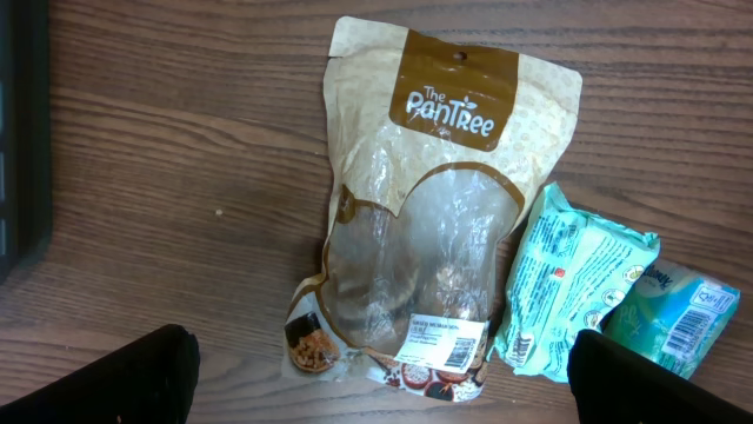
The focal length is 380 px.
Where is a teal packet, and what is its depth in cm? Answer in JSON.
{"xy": [584, 257], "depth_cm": 22.6}
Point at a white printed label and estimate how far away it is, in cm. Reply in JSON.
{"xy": [440, 345], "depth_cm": 22.9}
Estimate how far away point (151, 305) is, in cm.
26.3
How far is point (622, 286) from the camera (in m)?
0.228
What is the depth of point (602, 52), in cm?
23.7
